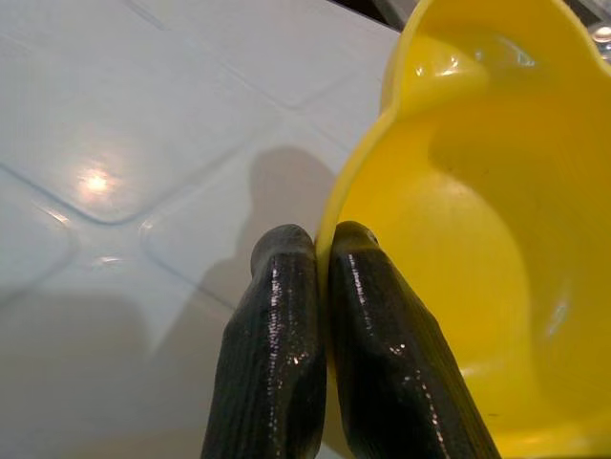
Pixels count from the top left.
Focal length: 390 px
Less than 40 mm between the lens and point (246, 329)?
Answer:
no
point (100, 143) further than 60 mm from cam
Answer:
yes
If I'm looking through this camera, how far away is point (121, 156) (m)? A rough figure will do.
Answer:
Roughly 0.13 m.
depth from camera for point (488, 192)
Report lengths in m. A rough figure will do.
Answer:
The depth is 0.14 m.
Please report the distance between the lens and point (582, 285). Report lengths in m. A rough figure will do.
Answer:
About 0.14 m.
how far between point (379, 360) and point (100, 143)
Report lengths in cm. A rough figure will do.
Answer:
approx 12 cm
